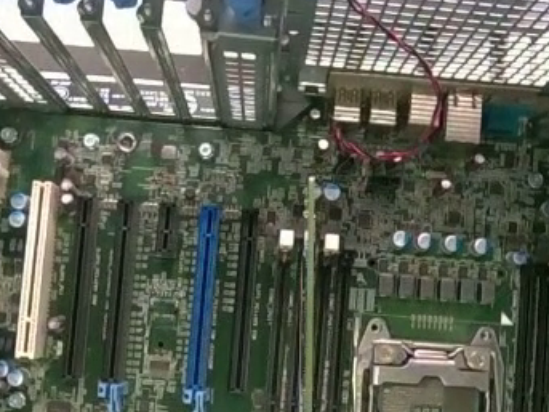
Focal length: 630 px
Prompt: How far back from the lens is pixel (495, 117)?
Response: approximately 12.8 in

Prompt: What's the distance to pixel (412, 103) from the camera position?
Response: approximately 12.0 in

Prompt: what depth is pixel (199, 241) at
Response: approximately 12.3 in

